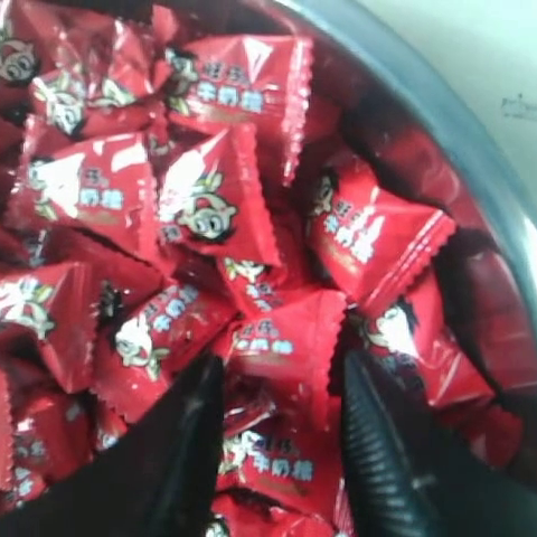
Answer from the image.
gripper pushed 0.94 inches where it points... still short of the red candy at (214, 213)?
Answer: no
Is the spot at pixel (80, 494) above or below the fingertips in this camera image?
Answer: below
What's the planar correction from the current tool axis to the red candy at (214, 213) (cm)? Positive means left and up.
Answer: (1.5, 3.6)
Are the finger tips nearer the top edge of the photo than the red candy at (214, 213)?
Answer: no
